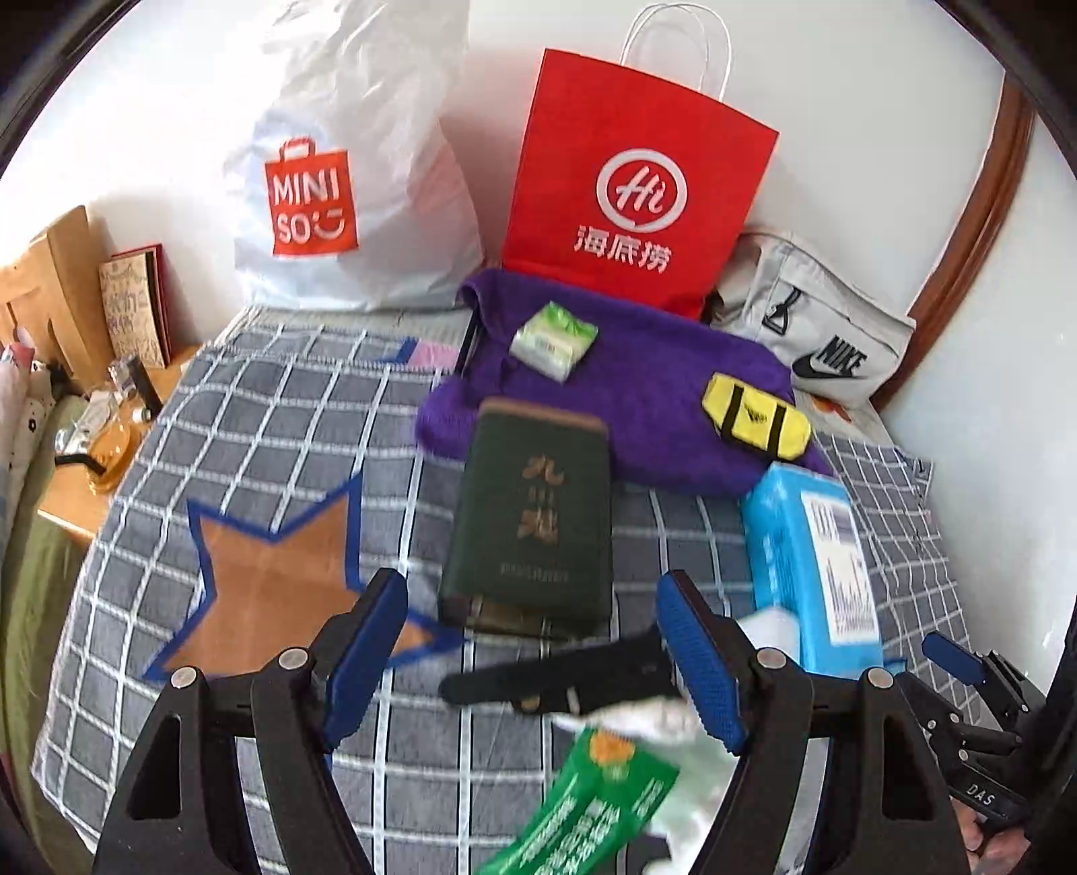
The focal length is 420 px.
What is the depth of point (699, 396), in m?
0.38
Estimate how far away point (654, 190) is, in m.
0.30
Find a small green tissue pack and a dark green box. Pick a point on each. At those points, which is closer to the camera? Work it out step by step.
Small green tissue pack: at (554, 338), depth ≈ 33.8 cm
Dark green box: at (536, 519), depth ≈ 19.5 cm
Compare the depths: 19.5 < 33.8
Closer to the camera: dark green box
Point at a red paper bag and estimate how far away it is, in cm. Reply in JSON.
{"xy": [627, 189], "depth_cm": 30.7}
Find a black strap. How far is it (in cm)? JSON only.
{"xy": [573, 677], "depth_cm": 20.6}
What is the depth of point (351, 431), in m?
0.28
